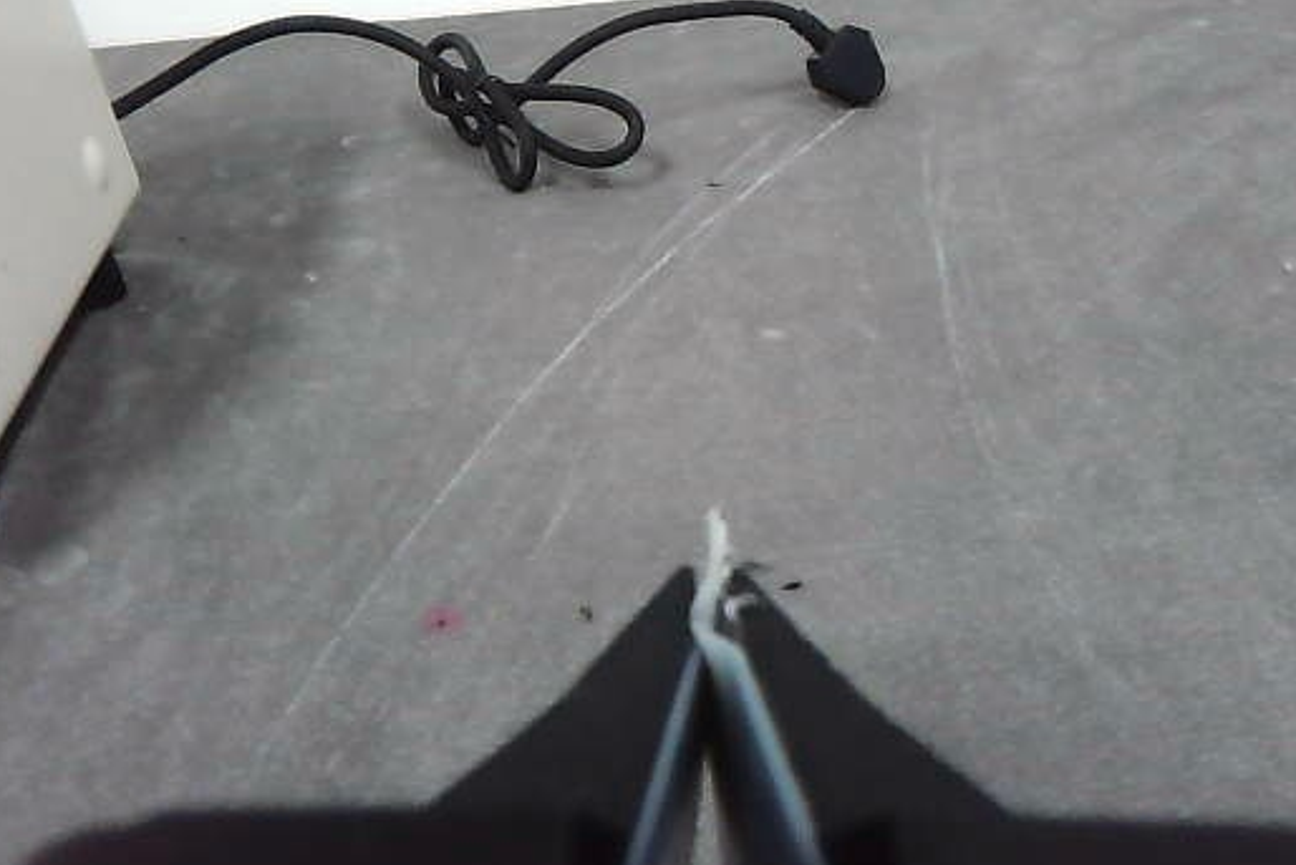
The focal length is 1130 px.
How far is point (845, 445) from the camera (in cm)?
32.9
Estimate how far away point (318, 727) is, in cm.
25.7
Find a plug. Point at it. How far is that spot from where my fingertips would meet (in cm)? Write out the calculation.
Where the fingertips would meet: pixel (712, 594), depth ≈ 13.4 cm
Plug: pixel (848, 69), depth ≈ 52.9 cm
Ahead = object depth - fingertip depth = 52.9 - 13.4 = 39.5 cm
Right of the fingertips ≈ 6.3 cm
Down from the fingertips ≈ -16.8 cm
Total distance = √(ahead² + right² + down²) = √(39.5² + 6.3² + (-16.8)²) = 43.4 cm
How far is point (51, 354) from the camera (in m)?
0.393
